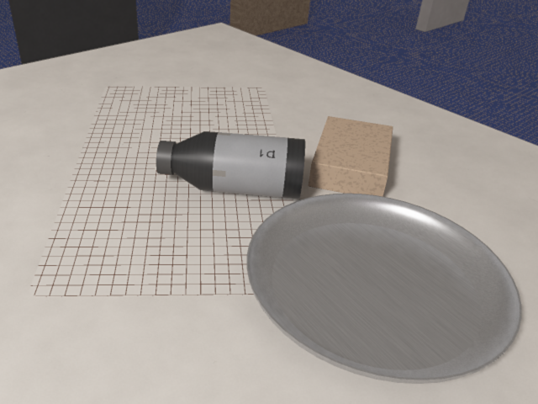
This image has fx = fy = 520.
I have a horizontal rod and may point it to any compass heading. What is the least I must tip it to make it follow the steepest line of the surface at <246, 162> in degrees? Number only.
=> 55
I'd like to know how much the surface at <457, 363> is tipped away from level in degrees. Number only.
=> 27
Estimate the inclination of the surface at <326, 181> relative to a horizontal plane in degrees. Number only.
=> 90
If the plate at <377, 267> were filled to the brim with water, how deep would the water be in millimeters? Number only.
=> 17
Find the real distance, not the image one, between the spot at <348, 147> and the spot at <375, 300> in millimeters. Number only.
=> 178
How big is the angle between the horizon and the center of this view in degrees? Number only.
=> 35
